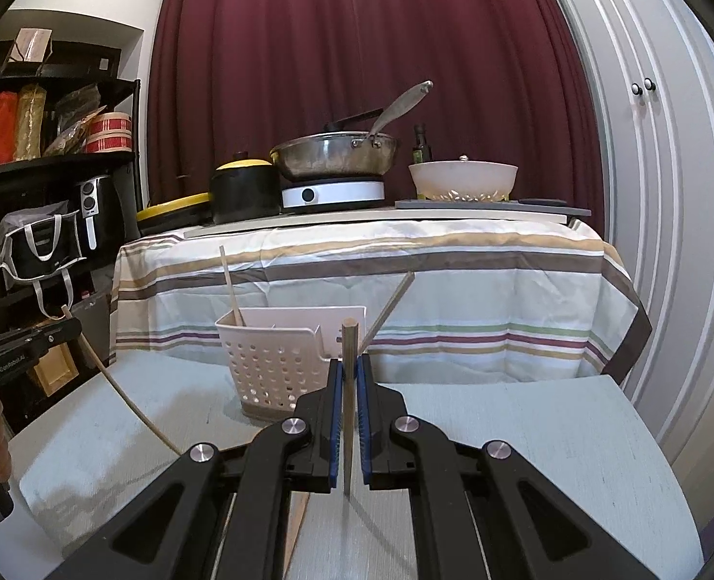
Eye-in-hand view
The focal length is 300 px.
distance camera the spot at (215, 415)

38.0 centimeters.

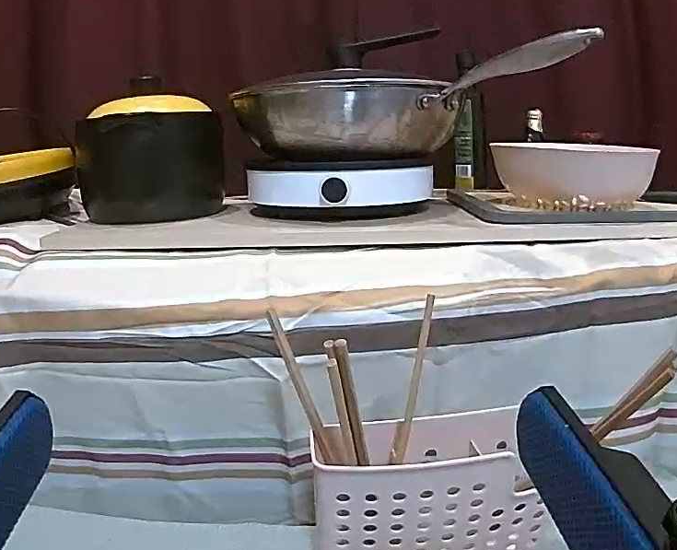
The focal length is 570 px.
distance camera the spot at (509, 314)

56.5 centimeters.

